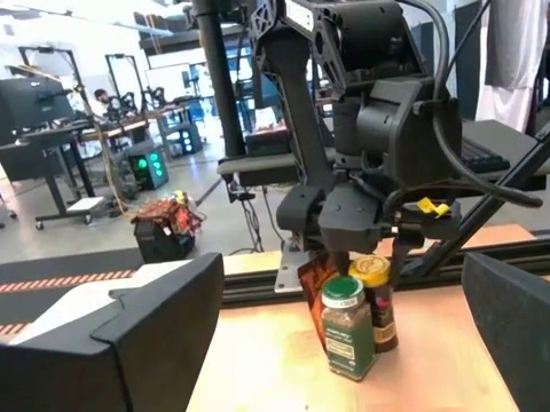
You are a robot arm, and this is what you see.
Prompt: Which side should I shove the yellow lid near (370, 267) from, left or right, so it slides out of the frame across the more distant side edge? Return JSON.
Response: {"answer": "right"}

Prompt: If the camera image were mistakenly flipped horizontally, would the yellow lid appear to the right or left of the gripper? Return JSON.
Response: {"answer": "left"}

